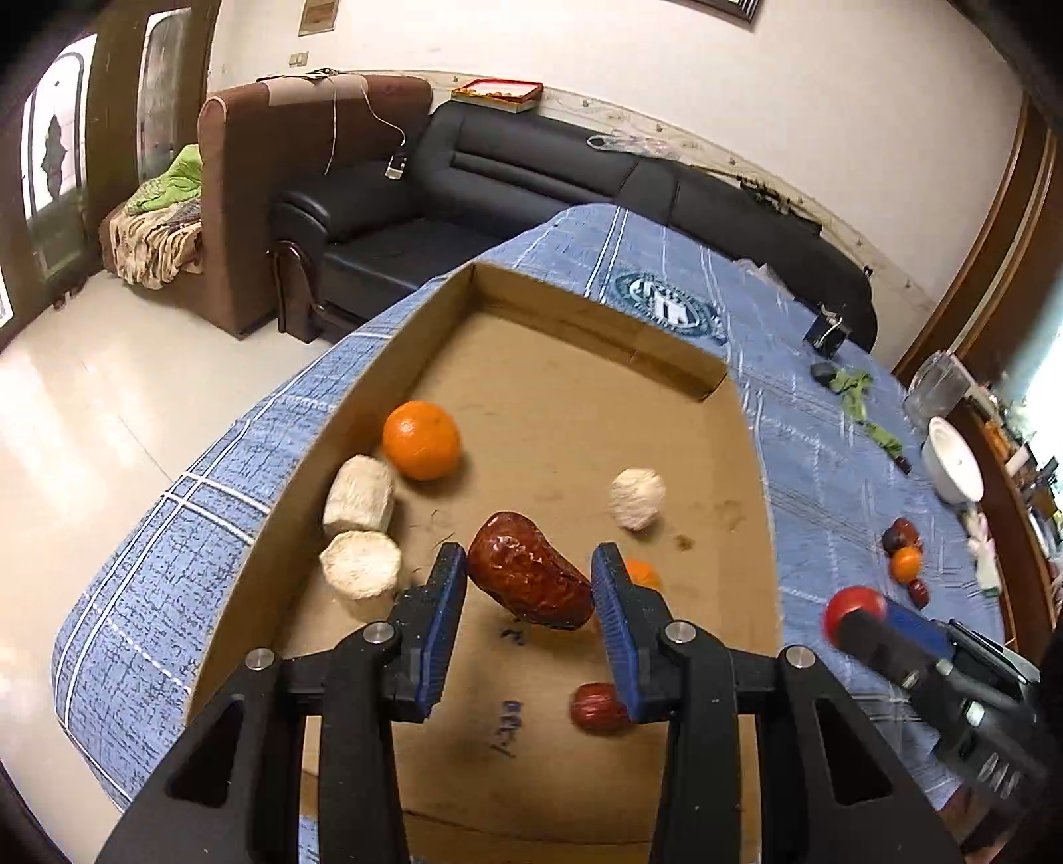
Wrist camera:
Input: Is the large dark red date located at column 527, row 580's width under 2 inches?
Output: Yes.
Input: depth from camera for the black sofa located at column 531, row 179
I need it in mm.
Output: I'd say 1170 millimeters.
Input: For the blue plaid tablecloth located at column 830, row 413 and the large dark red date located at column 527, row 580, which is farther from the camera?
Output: the blue plaid tablecloth
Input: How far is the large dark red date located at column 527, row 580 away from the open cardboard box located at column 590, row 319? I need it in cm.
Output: Close to 20.7 centimeters.
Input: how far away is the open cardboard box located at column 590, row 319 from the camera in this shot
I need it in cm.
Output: The depth is 27.2 centimeters.
